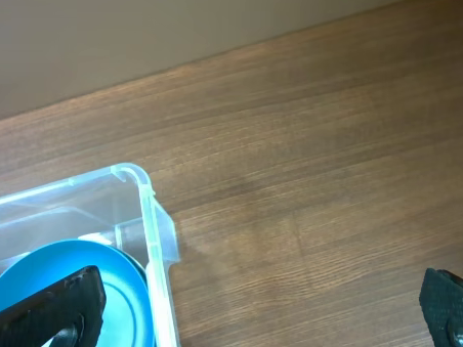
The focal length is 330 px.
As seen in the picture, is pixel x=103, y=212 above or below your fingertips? Above.
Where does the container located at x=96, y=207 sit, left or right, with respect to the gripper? Left.
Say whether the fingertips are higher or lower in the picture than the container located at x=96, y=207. Lower.
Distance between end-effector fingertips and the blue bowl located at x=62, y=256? 36.7 cm.
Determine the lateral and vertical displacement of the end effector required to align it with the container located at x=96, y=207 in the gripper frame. Left by 19.6 cm, down by 12.9 cm.
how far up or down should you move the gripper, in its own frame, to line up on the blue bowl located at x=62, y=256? Down by 17.9 cm.
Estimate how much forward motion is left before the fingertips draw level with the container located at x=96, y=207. 24.2 cm.
